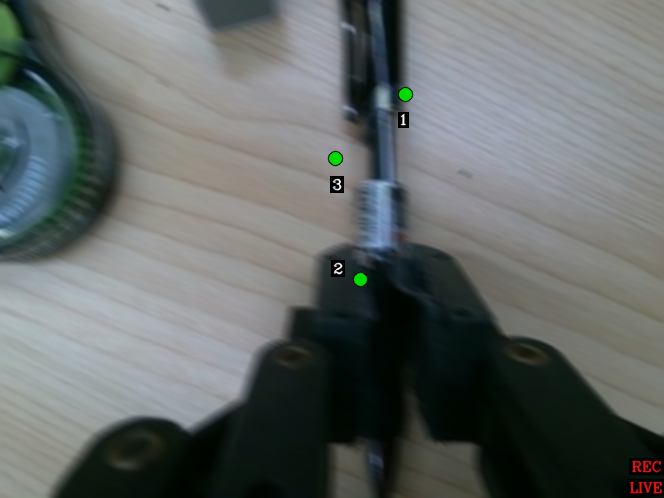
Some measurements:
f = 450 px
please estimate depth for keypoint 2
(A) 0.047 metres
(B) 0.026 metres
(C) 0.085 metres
C
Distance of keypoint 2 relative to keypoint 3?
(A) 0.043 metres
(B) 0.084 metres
A
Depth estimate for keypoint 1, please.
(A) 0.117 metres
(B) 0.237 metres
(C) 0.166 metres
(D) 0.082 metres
A
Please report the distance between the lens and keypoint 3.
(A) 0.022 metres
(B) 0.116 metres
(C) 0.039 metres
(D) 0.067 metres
B
